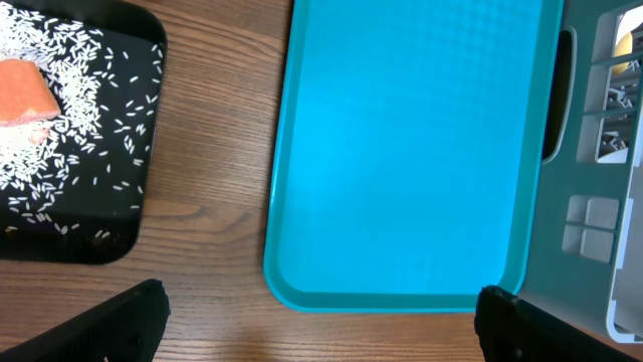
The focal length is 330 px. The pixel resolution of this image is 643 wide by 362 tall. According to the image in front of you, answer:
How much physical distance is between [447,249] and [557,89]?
22.3 cm

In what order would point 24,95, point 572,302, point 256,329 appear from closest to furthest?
point 24,95 < point 256,329 < point 572,302

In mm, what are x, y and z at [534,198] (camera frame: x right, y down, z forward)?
(249, 19, 379)

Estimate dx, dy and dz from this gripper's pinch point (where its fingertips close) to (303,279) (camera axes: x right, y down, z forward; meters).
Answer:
(-0.017, 0.060, 0.219)

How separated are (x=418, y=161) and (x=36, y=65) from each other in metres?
0.333

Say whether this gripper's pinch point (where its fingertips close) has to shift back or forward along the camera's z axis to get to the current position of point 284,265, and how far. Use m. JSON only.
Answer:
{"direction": "forward", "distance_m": 0.213}

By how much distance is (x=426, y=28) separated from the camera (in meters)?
0.337

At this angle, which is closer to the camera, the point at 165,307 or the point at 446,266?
the point at 165,307

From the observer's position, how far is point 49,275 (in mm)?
255

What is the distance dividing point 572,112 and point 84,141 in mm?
474

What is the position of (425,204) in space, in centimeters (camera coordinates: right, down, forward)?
(11.0, 2.4, 34.9)

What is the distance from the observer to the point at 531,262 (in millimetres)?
378

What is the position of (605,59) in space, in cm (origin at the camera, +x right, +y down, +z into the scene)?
(28.9, -12.5, 33.0)

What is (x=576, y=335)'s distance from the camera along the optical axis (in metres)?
0.064

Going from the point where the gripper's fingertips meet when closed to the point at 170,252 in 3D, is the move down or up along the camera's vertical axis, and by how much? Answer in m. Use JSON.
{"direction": "down", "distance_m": 0.027}

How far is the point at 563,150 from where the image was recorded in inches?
14.15

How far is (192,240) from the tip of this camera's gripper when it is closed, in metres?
0.221

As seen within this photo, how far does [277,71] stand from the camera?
298 millimetres

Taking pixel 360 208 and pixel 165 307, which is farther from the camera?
pixel 360 208

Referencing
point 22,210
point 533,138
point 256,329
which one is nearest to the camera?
point 22,210

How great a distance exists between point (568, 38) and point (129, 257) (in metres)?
0.504

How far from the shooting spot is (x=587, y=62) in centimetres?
34.6

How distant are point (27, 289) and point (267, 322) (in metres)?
0.193

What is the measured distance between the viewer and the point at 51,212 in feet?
0.824

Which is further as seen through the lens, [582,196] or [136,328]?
[582,196]

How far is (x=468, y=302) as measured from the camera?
36.7cm

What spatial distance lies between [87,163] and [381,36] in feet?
0.935
